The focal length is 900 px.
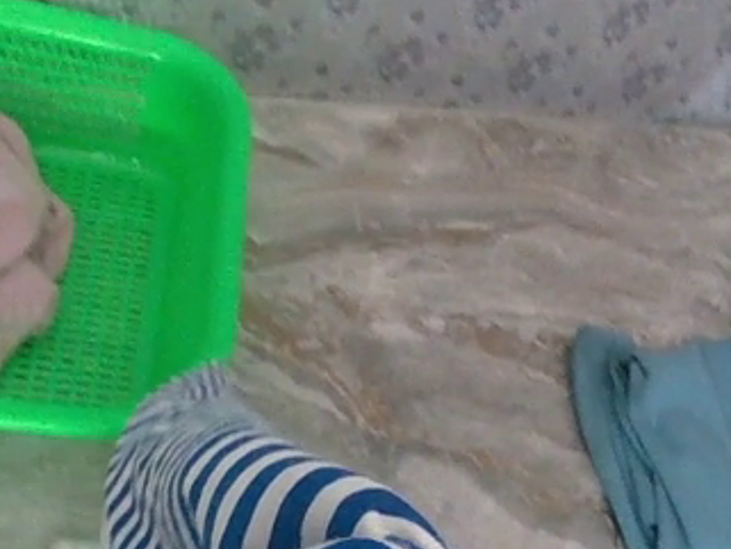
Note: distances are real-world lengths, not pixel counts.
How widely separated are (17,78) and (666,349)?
483 millimetres

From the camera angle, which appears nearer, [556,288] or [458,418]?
[458,418]

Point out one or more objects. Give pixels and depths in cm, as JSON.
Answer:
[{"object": "green basket", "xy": [169, 119], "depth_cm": 59.4}]

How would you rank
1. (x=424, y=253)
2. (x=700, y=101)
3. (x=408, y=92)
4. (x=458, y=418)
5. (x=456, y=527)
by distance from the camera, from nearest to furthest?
(x=456, y=527)
(x=458, y=418)
(x=424, y=253)
(x=408, y=92)
(x=700, y=101)

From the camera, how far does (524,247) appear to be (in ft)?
2.290

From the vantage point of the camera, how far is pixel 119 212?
0.606 meters

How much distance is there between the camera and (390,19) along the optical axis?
0.673m

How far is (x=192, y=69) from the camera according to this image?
1.869 feet

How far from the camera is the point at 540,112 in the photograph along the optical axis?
0.780 metres

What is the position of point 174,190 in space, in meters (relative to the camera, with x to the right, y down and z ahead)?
(-0.127, -0.056, 0.612)

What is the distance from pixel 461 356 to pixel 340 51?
0.252 m

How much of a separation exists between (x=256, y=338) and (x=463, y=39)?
291mm

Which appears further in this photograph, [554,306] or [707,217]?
[707,217]

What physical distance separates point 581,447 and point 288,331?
0.222 m

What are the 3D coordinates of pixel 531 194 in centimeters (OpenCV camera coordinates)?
(13.6, -6.5, 72.8)

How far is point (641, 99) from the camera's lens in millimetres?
808

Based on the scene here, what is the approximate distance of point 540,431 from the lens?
0.617 metres

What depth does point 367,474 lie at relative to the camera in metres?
0.566
